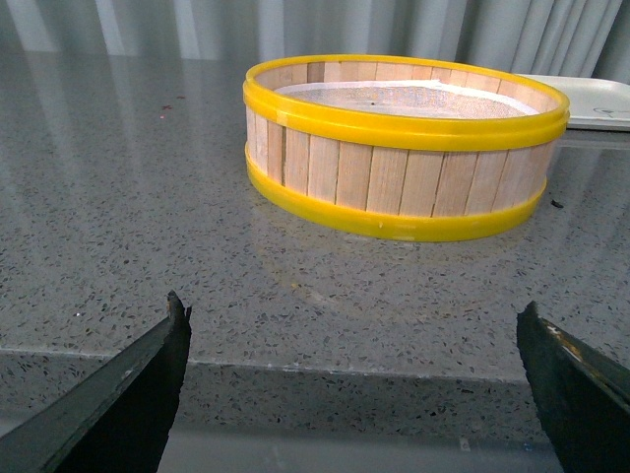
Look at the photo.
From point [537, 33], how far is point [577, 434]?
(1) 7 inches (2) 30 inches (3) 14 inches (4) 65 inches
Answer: (2) 30 inches
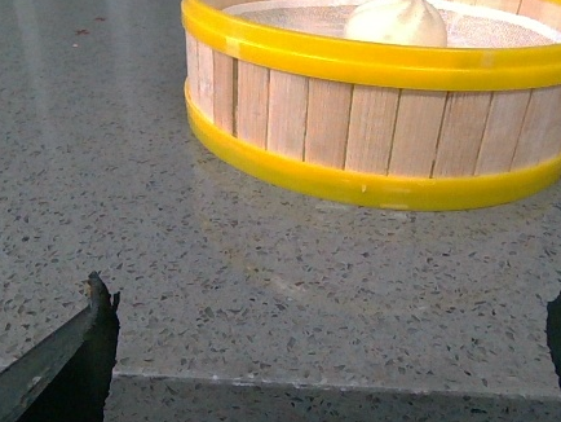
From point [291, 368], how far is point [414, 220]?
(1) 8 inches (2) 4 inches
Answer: (2) 4 inches
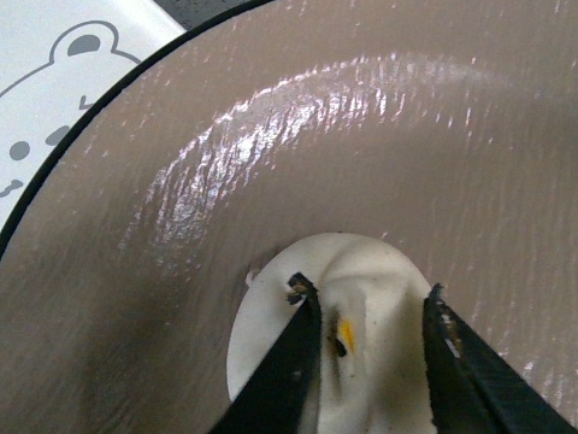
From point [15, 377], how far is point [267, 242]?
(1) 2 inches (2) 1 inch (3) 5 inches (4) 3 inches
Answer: (4) 3 inches
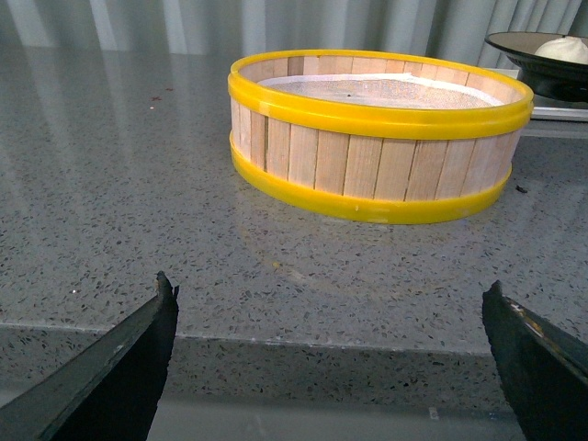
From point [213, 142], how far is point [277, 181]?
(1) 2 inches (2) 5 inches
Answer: (2) 5 inches
